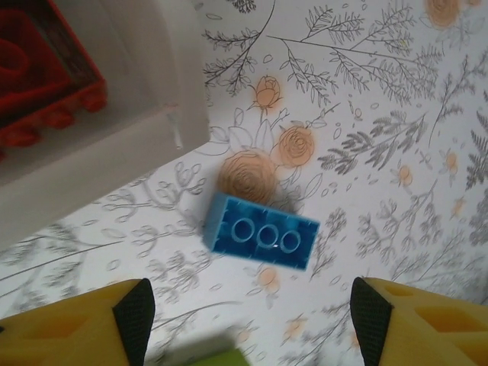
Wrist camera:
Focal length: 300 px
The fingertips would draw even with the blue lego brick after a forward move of 6.9 centimeters.
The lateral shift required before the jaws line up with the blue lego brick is 0.3 centimeters to the left.
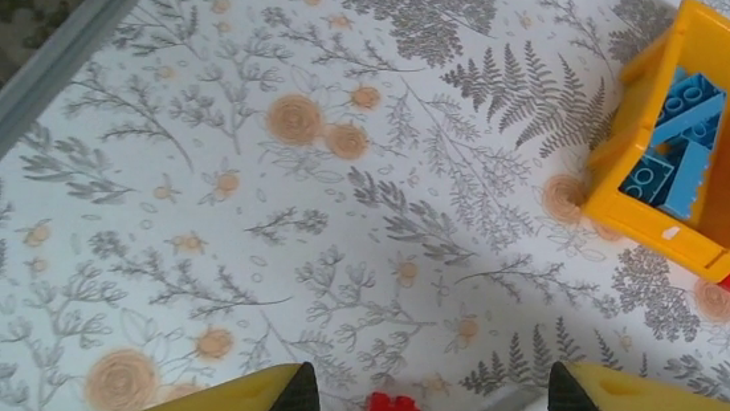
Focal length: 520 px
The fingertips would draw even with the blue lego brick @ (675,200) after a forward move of 28.1 centimeters.
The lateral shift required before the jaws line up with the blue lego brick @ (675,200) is 18.7 centimeters to the right.
